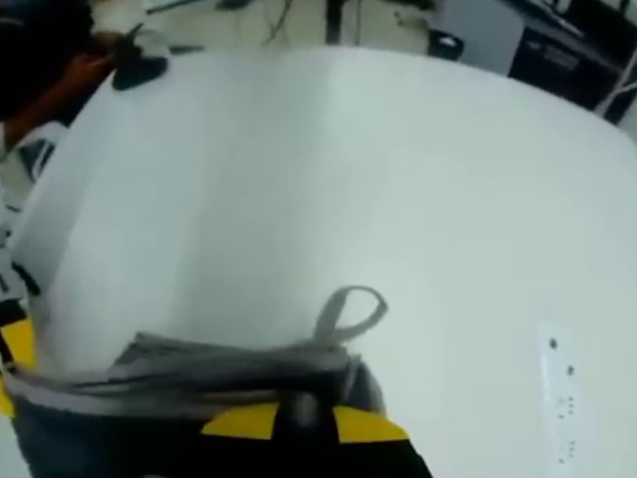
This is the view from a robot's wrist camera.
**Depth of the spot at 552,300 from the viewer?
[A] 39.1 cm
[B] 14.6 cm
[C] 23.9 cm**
[C] 23.9 cm

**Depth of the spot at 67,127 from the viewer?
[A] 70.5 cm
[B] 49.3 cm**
[B] 49.3 cm

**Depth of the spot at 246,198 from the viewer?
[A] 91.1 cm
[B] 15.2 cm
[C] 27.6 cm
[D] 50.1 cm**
[C] 27.6 cm

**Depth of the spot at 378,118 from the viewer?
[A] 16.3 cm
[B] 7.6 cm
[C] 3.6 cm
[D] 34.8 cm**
[D] 34.8 cm

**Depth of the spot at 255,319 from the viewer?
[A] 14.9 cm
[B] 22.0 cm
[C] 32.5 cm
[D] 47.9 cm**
[B] 22.0 cm

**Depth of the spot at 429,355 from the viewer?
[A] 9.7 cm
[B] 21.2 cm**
[B] 21.2 cm

